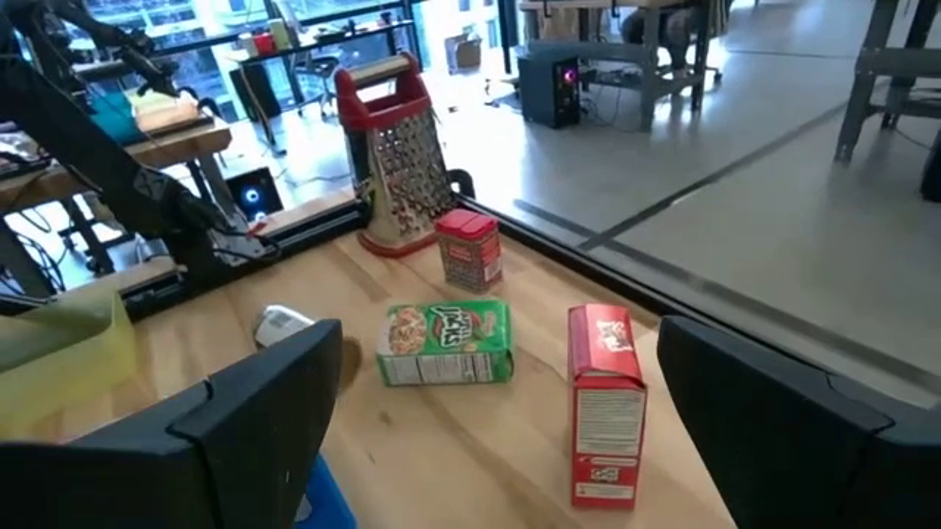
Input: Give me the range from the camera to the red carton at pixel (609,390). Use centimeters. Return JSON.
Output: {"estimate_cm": 27.2}
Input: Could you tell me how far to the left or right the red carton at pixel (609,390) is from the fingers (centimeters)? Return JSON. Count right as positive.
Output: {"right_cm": 6.9}
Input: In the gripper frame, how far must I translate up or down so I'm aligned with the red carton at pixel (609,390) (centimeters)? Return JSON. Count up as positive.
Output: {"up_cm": -10.9}
